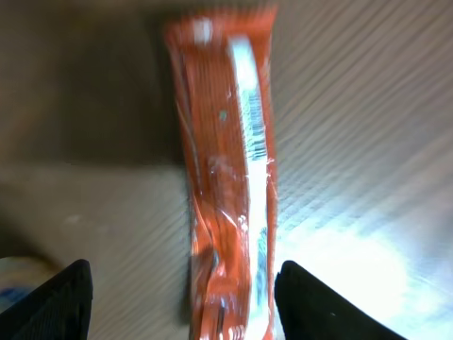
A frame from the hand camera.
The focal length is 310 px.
- To aim at the orange snack packet seen at (228, 170), where should the TCP go, across and up or down? Reply in plain English.
- Getting the TCP in line with the orange snack packet seen at (228, 170) takes 2.0 cm right and 1.7 cm up.
